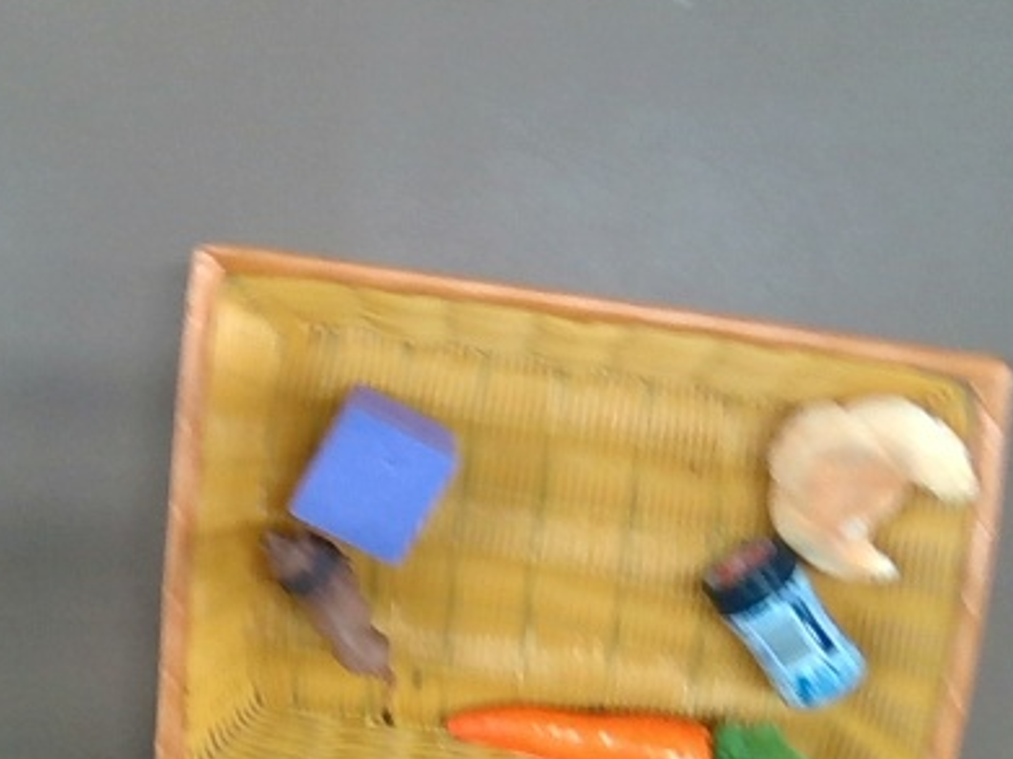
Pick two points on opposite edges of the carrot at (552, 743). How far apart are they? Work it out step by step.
True size ≈ 13.9 cm
Edge pixels: (453, 737), (714, 754)
Size in the image = √((714 - 453)² + (754 - 737)²) = 262 px
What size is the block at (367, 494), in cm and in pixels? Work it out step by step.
True size ≈ 7.6 cm
Edge pixels: (342, 541), (413, 409)
Size in the image = √((413 - 342)² + (541 - 409)²) = 150 px
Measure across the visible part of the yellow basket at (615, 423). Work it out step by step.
True size ≈ 39.6 cm
Edge pixels: (170, 527), (978, 643)
Size in the image = √((978 - 170)² + (643 - 527)²) = 816 px
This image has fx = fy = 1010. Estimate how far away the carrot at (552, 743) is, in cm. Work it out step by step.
Distance = focal length × true size / size in the image = 1010 × 13.9 / 262 = 53.6 cm
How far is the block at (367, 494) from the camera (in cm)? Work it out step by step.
Distance = focal length × true size / size in the image = 1010 × 7.6 / 150 = 51.2 cm
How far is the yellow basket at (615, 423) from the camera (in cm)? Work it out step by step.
Distance = focal length × true size / size in the image = 1010 × 39.6 / 816 = 49.0 cm
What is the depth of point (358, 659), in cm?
50.7
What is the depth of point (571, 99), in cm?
52.3
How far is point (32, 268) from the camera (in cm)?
54.3
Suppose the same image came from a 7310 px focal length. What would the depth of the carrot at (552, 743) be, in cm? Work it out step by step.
Distance = focal length × true size / size in the image = 7310 × 13.9 / 262 = 387.8 cm
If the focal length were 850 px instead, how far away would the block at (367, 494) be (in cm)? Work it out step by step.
Distance = focal length × true size / size in the image = 850 × 7.6 / 150 = 43.1 cm
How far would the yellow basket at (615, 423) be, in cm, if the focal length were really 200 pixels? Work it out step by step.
Distance = focal length × true size / size in the image = 200 × 39.6 / 816 = 9.7 cm
